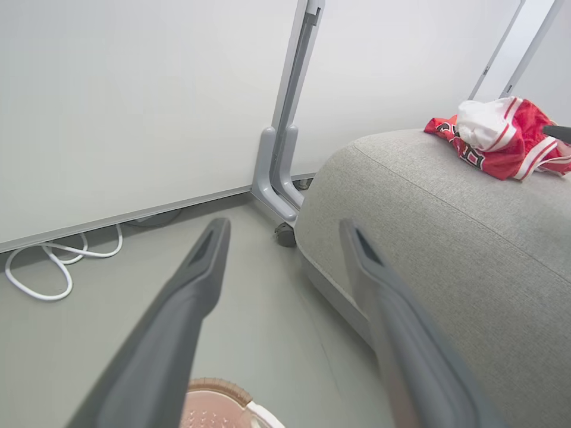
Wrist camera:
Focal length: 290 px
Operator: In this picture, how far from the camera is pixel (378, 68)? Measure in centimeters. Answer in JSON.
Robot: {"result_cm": 80.4}
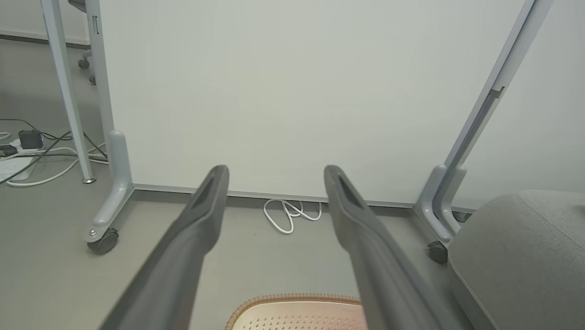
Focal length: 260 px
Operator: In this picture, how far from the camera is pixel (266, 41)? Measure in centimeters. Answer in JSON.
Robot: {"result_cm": 56.9}
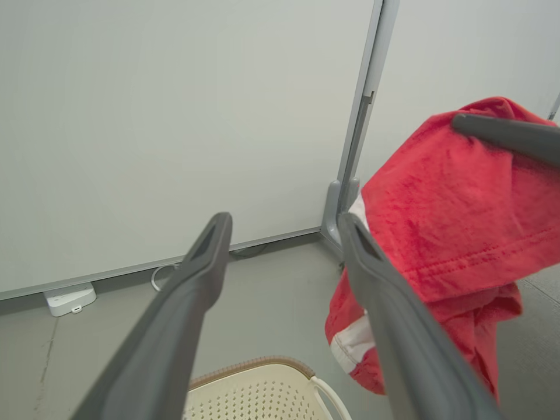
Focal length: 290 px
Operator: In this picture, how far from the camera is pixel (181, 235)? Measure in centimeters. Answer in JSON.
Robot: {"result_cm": 72.3}
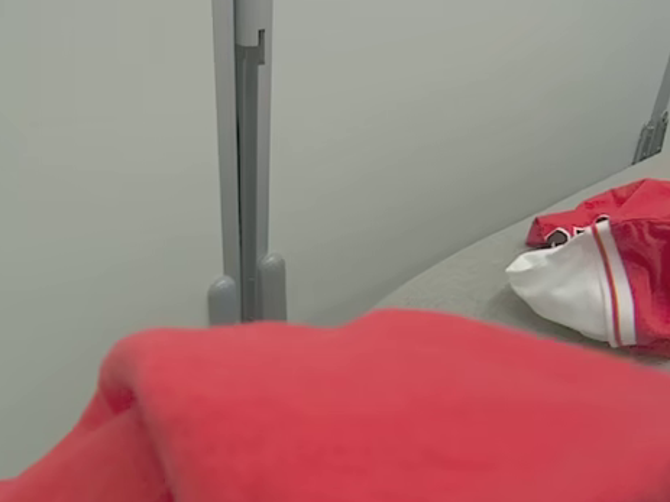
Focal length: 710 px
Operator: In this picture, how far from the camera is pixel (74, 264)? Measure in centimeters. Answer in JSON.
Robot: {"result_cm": 65.8}
